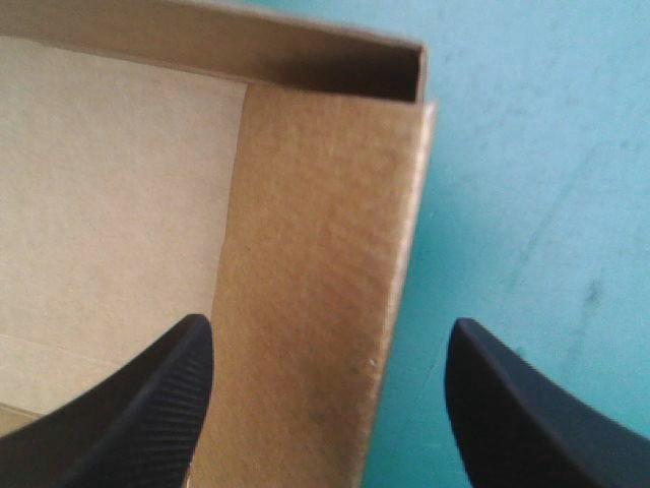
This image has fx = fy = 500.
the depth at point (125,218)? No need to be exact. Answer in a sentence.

By my estimate, point (125,218) is 232 millimeters from the camera.

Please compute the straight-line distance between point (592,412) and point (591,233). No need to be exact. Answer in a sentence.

distance from point (592,412) to point (591,233) is roughly 141 millimeters

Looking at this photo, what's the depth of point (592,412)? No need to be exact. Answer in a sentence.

Looking through the camera, point (592,412) is about 81 millimeters away.

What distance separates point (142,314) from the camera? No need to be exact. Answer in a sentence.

Point (142,314) appears at a camera distance of 238 millimeters.

